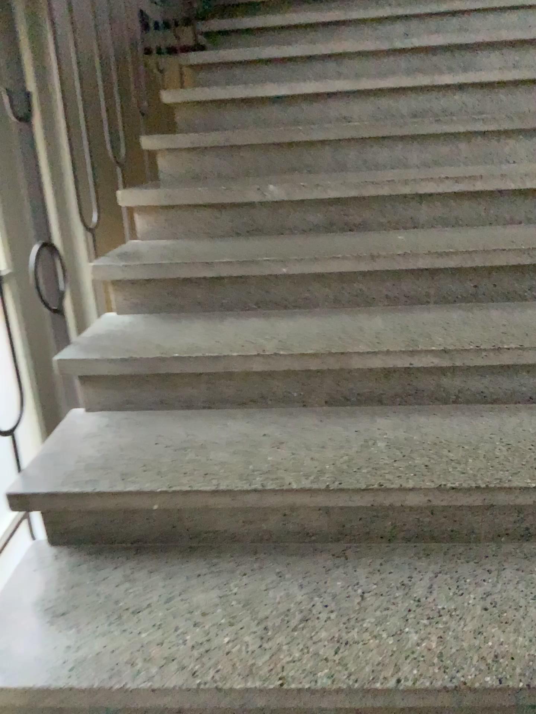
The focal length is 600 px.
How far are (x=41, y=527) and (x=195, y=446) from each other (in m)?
0.37

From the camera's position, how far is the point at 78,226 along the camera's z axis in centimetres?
231

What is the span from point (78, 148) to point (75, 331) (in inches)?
42.7

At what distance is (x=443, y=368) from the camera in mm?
1430

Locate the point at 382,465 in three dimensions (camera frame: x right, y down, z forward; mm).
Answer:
(235, 237, 1208)

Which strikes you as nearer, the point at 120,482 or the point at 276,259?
the point at 120,482

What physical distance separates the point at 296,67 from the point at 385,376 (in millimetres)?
1815

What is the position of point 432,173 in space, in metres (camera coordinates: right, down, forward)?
(0.53, -0.57, 1.91)

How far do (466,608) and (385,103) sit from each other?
1.84m

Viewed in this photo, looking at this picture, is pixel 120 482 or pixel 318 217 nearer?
pixel 120 482

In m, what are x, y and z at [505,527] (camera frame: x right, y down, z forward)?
(0.49, 0.36, 1.21)

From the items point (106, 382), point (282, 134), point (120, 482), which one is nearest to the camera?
point (120, 482)

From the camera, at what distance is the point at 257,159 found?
214 centimetres

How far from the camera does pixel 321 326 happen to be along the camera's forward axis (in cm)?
145

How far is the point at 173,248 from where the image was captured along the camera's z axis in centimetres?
180

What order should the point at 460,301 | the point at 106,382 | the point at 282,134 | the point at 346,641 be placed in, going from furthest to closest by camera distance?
the point at 282,134 > the point at 460,301 > the point at 106,382 > the point at 346,641

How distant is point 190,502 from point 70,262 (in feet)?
4.52

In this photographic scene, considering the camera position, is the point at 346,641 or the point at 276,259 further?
the point at 276,259

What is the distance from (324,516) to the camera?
48.5 inches

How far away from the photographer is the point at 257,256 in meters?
1.73

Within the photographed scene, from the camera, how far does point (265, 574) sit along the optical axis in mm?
1168

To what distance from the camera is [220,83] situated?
2605 millimetres

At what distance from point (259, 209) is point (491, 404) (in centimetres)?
97
